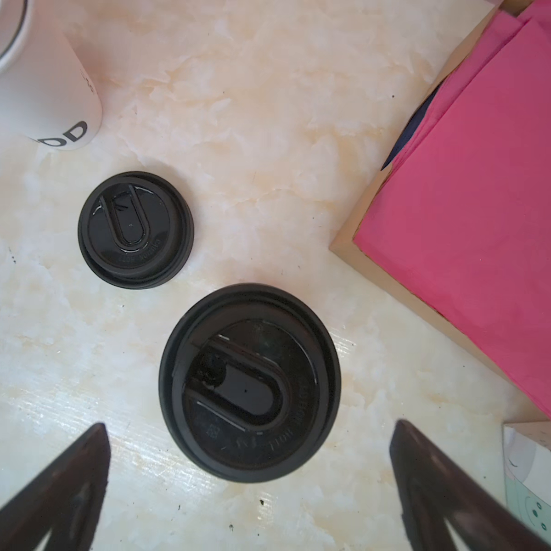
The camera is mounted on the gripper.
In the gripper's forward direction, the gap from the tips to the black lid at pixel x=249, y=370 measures four centimetres.
